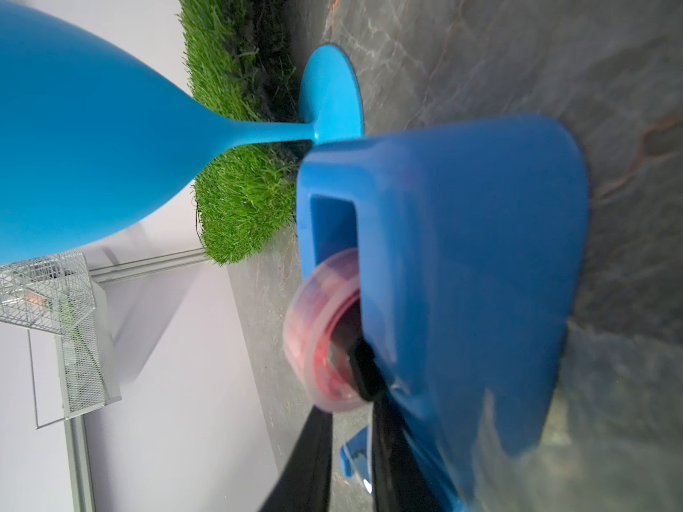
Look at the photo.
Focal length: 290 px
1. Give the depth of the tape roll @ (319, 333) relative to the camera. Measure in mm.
approx. 67 millimetres
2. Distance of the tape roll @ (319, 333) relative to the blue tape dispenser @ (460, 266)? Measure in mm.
approx. 34 millimetres
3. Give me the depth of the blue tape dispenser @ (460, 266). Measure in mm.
approx. 50 millimetres
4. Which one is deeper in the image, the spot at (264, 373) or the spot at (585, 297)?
the spot at (264, 373)
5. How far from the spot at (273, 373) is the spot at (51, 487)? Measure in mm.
approx. 589 millimetres
